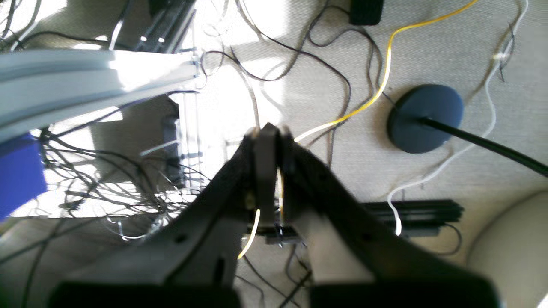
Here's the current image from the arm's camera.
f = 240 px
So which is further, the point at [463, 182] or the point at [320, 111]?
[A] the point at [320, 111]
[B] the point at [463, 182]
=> B
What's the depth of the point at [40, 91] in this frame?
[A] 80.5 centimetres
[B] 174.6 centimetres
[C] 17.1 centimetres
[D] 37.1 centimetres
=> C
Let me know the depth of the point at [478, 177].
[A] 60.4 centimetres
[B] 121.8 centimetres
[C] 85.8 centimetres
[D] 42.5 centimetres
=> C
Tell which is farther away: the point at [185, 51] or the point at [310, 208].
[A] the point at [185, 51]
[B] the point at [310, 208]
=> A
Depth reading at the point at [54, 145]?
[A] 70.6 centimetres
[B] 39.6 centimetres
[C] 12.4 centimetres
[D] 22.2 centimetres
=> A
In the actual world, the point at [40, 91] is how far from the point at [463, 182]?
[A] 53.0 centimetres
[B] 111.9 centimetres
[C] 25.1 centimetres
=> B
